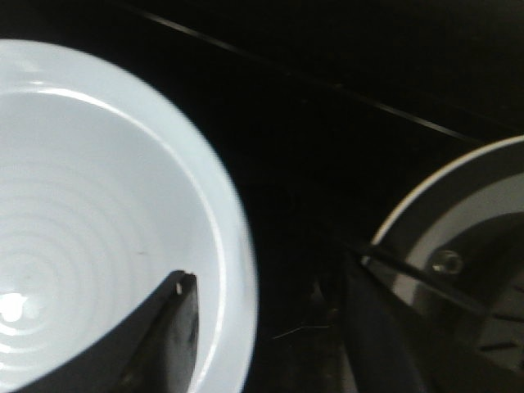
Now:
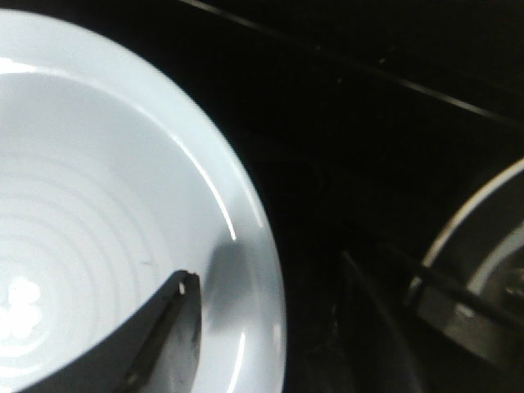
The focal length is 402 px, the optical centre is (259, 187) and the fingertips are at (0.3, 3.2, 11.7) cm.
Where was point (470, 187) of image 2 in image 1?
[406, 188]
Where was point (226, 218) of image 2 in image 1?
[212, 217]
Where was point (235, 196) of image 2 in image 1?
[221, 199]
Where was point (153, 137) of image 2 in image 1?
[148, 147]
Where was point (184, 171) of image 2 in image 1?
[176, 177]
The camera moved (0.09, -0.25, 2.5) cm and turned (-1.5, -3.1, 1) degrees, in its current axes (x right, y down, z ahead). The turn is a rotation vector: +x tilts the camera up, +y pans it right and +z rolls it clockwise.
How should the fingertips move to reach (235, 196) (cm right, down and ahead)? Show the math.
In image 1: (221, 199)
Lens distortion: small
Without the rotation = (221, 199) rotated by (1.5, 3.1, -1) degrees = (243, 189)
Shift in x = 243 − 235 = 8 px, too small to triangulate
Depth by eye ≈ 11.8 cm
Right of the camera = (x − centre x) × depth / focal length = (235 − 259) × 11.8 / 402 = -0.7 cm
Down from the camera = (y − centre y) × depth / focal length = (196 − 187) × 11.8 / 402 = 0.3 cm
Offset = (right, down, depth) − fingertips = (-0.7, 0.3, 11.8) − (0.3, 3.2, 11.7) = (-1.0, -2.9, 0.1) cm
Between the fingers? no
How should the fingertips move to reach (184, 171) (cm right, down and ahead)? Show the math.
In image 1: (176, 177)
Lens distortion: small
Without the rotation = (176, 177) rotated by (1.5, 3.1, -1) degrees = (198, 168)
Shift in x = 198 − 184 = 14 px
Pixels from centre = 198 − 259 = -61 px
Depth = (focal length × move right − pixels from centre × move ahead) / shift = (402 × 0.09 − (-61) × 2.5) / 14 = (36.18 − (-152.5)) / 14 = 188.68 / 14 = 13.5 cm
Right of the camera = (x − centre x) × depth / focal length = (184 − 259) × 13.5 / 402 = -2.5 cm
Down from the camera = (y − centre y) × depth / focal length = (171 − 187) × 13.5 / 402 = -0.5 cm
Offset = (right, down, depth) − fingertips = (-2.5, -0.5, 13.5) − (0.3, 3.2, 11.7) = (-2.8, -3.7, 1.8) cm
Between the fingers? no
